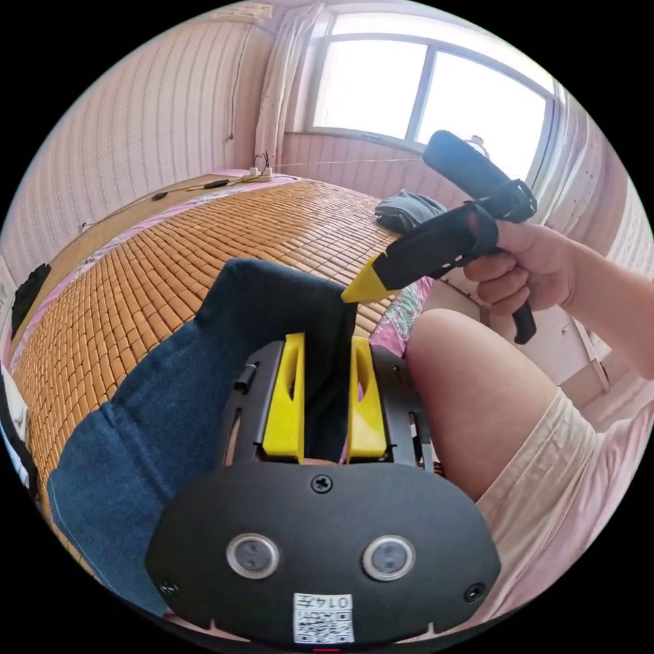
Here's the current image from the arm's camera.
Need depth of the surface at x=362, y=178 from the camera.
1.574 metres

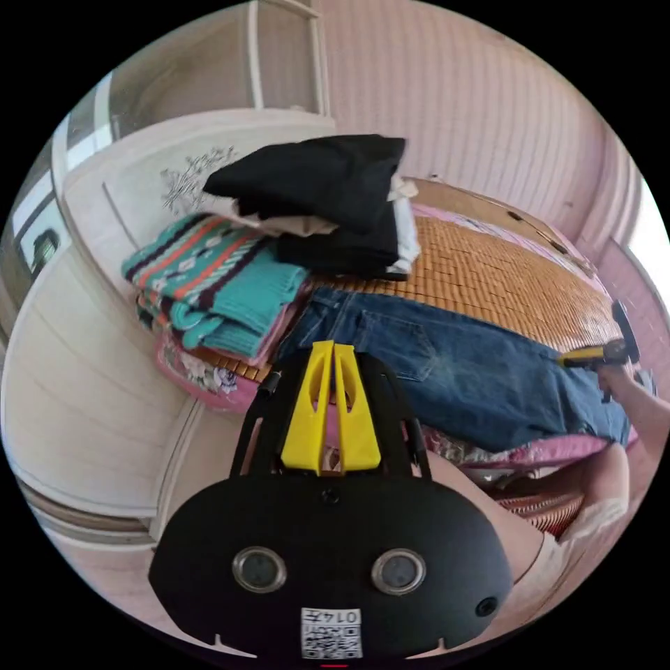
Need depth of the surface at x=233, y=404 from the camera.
0.501 metres

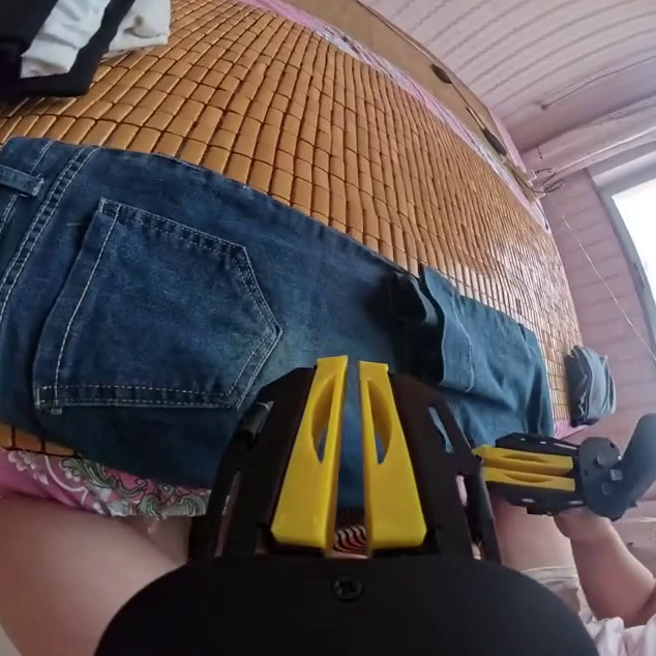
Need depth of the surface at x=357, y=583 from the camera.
0.042 metres

